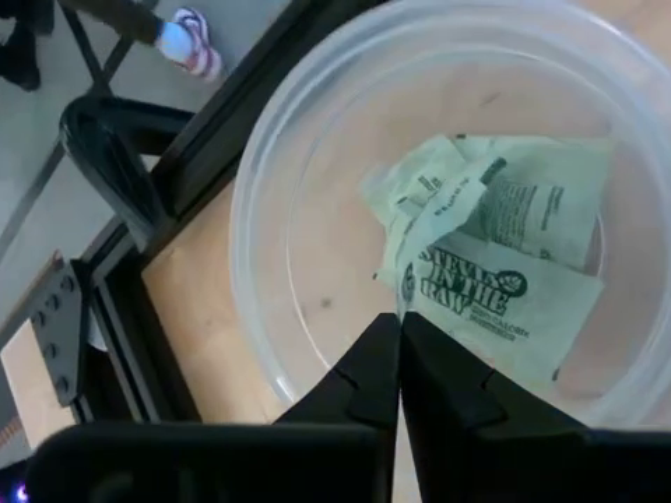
viewer distance to point (88,266) - 23.4 cm
depth at point (590,193) - 12.4 cm
z offset point (6,118) from point (213,329) - 195.4 cm
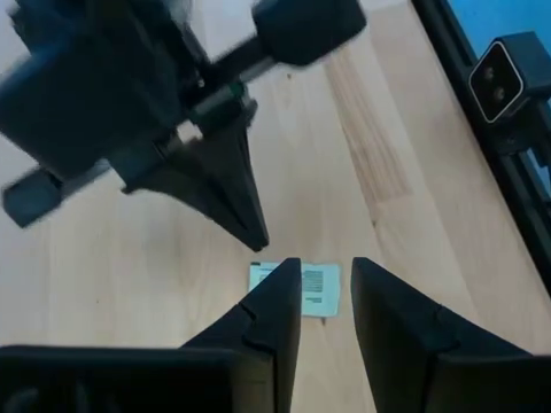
viewer distance to point (79,196) - 30.0 cm
depth at point (260,44) - 16.0 cm
z offset point (37,301) from point (91,115) - 15.5 cm
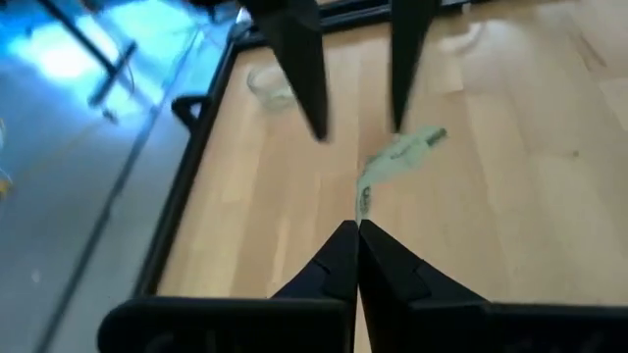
viewer distance to point (100,194) - 185.2 cm
depth at point (18,153) - 234.6 cm
z offset point (368,64) from point (477,150) - 13.3 cm
